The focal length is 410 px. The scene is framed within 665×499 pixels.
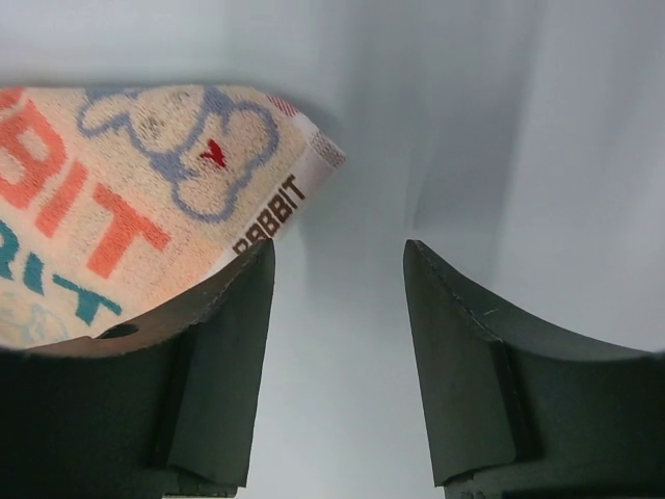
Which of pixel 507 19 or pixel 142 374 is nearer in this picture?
pixel 142 374

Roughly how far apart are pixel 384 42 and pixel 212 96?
2.51 inches

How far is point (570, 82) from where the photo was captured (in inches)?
5.01

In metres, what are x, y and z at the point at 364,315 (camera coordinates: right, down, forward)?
(0.011, 0.027, 0.172)

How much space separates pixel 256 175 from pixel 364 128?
0.044m

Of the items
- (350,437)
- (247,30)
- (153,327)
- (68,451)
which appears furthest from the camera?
(350,437)

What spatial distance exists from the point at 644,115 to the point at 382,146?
8.2 cm

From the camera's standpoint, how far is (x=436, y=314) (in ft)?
0.337

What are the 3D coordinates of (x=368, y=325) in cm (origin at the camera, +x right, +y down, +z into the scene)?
(1.3, 3.1, 17.2)

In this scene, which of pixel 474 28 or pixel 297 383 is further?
pixel 297 383

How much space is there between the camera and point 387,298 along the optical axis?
0.545 feet

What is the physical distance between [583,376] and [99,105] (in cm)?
17.6

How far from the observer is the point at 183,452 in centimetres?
7.3

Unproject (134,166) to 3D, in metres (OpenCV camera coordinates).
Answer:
(-0.077, -0.032, 0.153)

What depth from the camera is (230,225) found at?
0.154 m

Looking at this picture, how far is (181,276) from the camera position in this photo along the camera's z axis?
16.5 centimetres

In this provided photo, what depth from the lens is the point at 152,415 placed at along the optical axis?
62 mm

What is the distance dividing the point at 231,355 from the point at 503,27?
13.0 centimetres

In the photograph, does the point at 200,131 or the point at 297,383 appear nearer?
the point at 200,131

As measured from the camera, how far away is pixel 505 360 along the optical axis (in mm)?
64

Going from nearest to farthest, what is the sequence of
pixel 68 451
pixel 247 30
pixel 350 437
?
pixel 68 451 → pixel 247 30 → pixel 350 437

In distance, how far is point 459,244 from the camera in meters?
0.151

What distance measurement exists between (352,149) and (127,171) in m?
0.086
